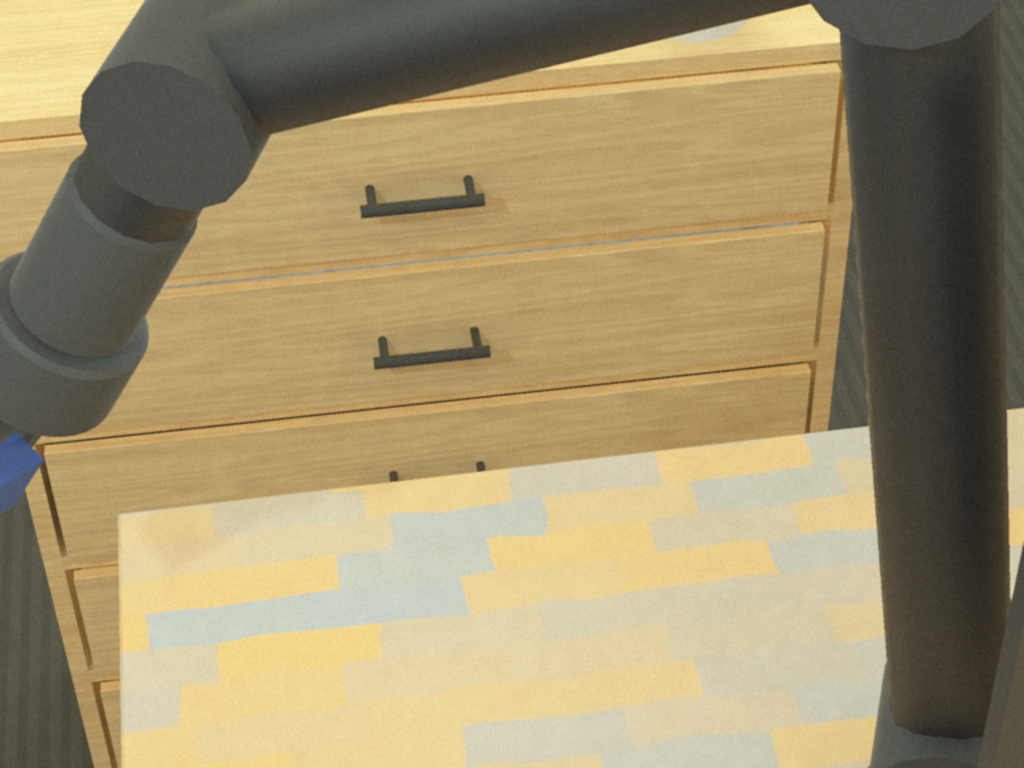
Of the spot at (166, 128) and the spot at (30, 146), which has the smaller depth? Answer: the spot at (166, 128)
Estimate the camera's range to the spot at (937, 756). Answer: about 98.5 cm
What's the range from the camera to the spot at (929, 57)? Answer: about 75.2 cm
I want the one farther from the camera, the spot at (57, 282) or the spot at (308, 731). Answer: the spot at (308, 731)
